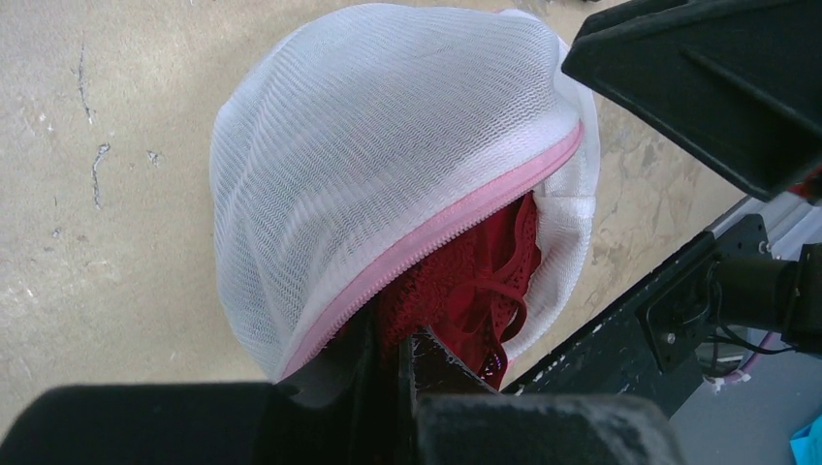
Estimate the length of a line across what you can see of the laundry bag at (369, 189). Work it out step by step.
Actual size ≈ 15.3 cm
Edges: (213, 197), (596, 179)
Size in the image = √((596 − 213)² + (197 − 179)²) = 383 px
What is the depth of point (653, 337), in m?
0.356
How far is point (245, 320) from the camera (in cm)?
14.5
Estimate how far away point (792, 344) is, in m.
0.315
